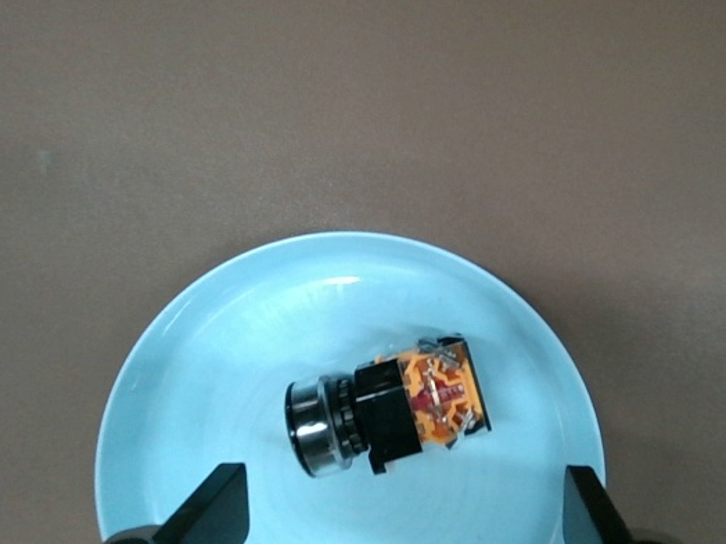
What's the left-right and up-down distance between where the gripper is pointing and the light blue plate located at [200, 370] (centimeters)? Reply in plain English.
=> Jog 7.9 cm left and 3.0 cm up.
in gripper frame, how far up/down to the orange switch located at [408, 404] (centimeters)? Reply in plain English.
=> Move the gripper 2.4 cm up.
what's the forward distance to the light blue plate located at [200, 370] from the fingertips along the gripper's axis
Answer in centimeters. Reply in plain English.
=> 3.8 cm ahead.
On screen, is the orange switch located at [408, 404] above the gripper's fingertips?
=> Yes.
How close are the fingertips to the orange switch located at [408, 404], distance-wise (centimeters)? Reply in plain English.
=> It measures 2.9 cm.
